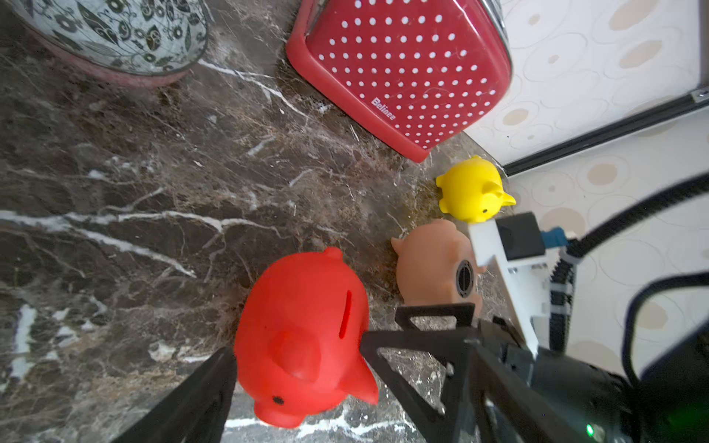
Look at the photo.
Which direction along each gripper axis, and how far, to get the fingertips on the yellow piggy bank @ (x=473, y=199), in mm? Move the gripper 216 millimeters to the right, 76 millimeters down and 343 millimeters forward.
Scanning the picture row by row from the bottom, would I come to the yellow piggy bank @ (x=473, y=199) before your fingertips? No.
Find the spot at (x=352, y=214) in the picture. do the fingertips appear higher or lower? The fingertips are lower in the picture.
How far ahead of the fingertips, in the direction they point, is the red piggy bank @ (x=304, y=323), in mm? Close to 54 millimeters.
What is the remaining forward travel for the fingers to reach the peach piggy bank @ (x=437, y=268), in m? 0.182 meters along the approach axis.
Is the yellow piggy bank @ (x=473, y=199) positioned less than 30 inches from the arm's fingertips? yes
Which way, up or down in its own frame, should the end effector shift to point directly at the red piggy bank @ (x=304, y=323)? For pointing at the red piggy bank @ (x=304, y=323), the required vertical shift in the tool frame is down.
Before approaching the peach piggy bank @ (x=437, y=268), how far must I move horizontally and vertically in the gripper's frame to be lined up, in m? In the gripper's own frame, pointing the fingers straight at the peach piggy bank @ (x=437, y=268) calls for a shift of 0.105 meters to the right and 0.096 meters down.
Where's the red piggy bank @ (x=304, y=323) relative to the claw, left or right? Left, as far as I can tell.
